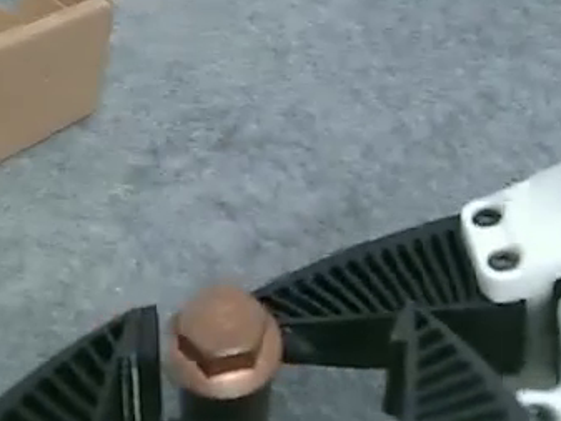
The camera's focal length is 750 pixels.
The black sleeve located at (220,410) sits 13.4 cm from the camera.
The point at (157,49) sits 45.1 cm from the camera.
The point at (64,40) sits 33.4 cm from the camera.
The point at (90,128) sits 38.5 cm from the camera.
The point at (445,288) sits 15.5 cm from the camera.
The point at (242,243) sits 35.9 cm from the camera.
